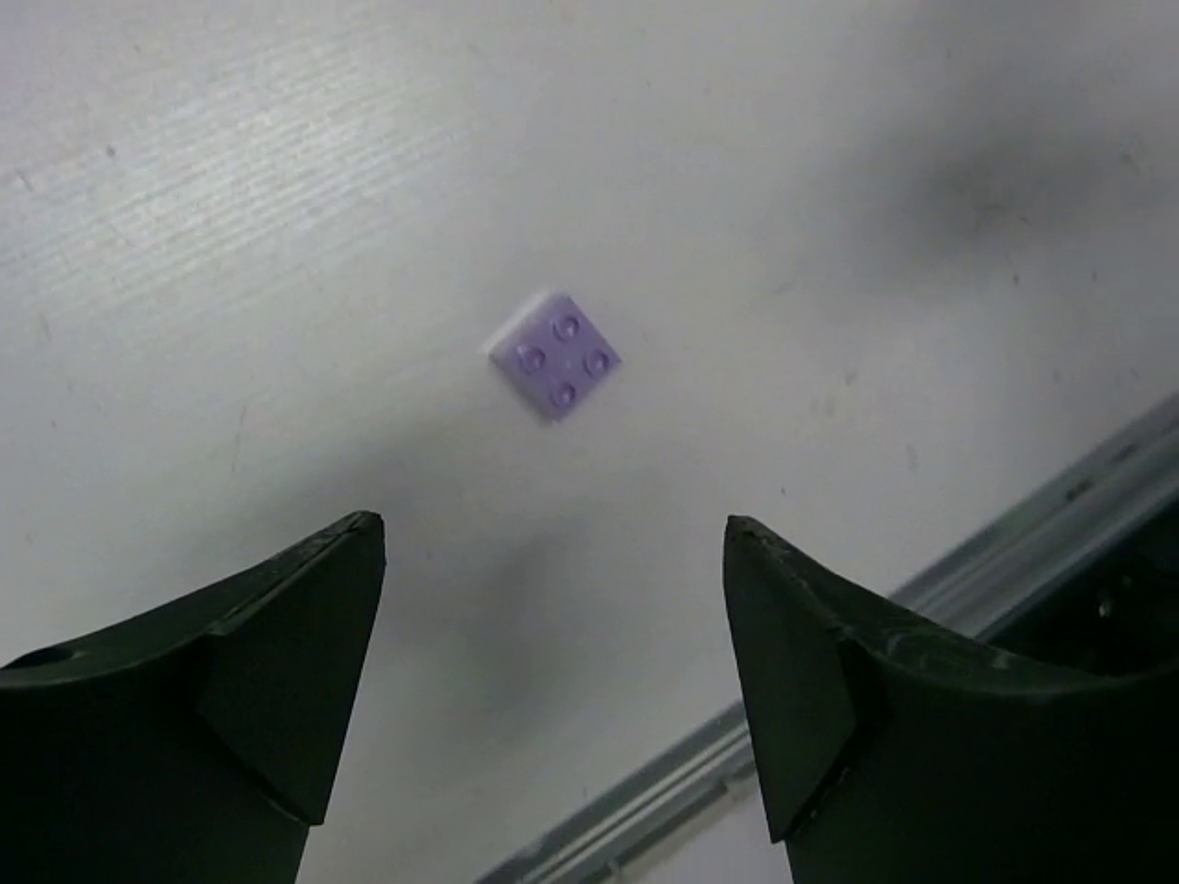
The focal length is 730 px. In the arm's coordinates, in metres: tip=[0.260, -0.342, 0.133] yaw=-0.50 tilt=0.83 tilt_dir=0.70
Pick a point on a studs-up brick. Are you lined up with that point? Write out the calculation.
Studs-up brick: at (557, 360)
Spot straight below the gripper: (443, 456)
Offset right in the image ≈ 0.035 m
Offset up in the image ≈ 0.034 m
Image right, in the arm's axes = (cos(yaw), sin(yaw)) = (cos(-0.50), sin(-0.50)) = (0.878, -0.479)
Image up, in the arm's axes = (-sin(yaw), cos(yaw)) = (0.479, 0.878)
Move = offset right · image right + offset up · image up = 0.035 · (0.878, -0.479) + 0.034 · (0.479, 0.878) = (0.047, 0.013) m
Goal = tip + move = (0.260, -0.342) + (0.047, 0.013) = (0.307, -0.329) m
Length of the move = √(0.047² + 0.013²) = 0.049 m
Lined up (within 0.02 m)? 0.049 ≥ 0.02, so no
